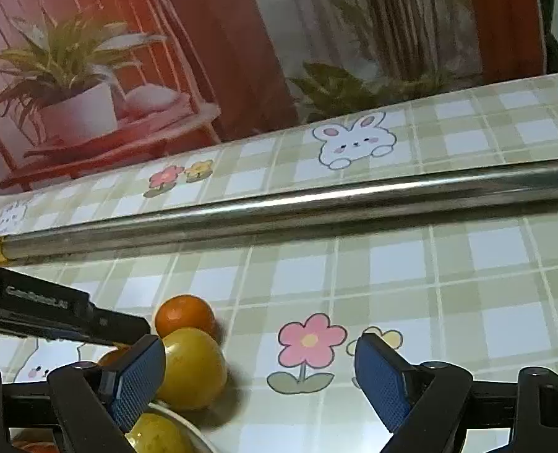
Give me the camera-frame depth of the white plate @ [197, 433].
approx. 20.8 cm
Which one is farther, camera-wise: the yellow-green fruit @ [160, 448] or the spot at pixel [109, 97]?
the spot at pixel [109, 97]
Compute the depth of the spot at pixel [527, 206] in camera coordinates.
approx. 28.2 cm
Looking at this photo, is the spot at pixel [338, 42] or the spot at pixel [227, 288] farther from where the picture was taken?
the spot at pixel [338, 42]
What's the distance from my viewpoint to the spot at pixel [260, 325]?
approx. 28.8 cm
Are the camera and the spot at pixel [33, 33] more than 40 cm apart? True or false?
true
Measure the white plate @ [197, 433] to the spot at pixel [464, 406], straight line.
approx. 16.4 cm
